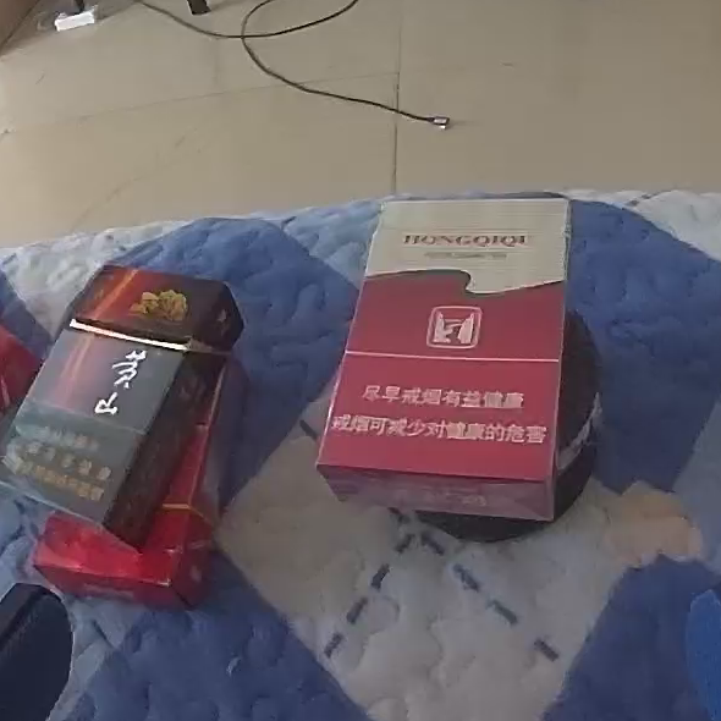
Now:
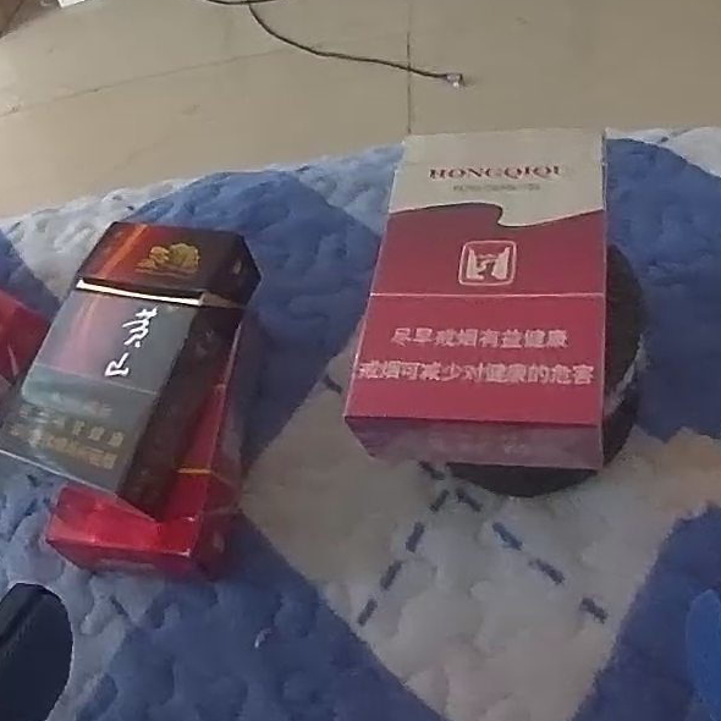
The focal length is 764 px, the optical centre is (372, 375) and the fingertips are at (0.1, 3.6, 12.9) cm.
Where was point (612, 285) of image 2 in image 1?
[569, 351]
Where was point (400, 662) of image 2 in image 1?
[362, 692]
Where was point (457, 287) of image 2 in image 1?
[425, 349]
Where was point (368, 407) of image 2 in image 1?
[339, 457]
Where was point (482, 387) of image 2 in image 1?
[443, 443]
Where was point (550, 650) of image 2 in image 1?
[504, 685]
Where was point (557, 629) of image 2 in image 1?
[511, 666]
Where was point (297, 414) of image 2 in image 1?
[274, 457]
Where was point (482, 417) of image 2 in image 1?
[443, 470]
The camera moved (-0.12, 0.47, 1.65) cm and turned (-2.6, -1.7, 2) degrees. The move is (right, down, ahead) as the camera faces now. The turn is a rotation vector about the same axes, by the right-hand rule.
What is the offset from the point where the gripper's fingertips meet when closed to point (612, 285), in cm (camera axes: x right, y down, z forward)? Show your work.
In image 1: (569, 351)
Lens distortion: too large to triangulate
Estimated depth ≈ 19.5 cm
Right of the camera ≈ 6.4 cm
Down from the camera ≈ -2.4 cm
Offset = (right, down, depth) − fingertips = (6.4, -2.4, 19.5) − (0.1, 3.6, 12.9) = (6.3, -6.0, 6.6) cm
Would closing now pinch that exact spot? no
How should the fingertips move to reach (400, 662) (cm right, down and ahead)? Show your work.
In image 1: (362, 692)
Lens distortion: too large to triangulate
Estimated depth ≈ 21.9 cm
Right of the camera ≈ 0.8 cm
Down from the camera ≈ 8.7 cm
Offset = (right, down, depth) − fingertips = (0.8, 8.7, 21.9) − (0.1, 3.6, 12.9) = (0.7, 5.1, 9.0) cm
Would closing now pinch that exact spot? no
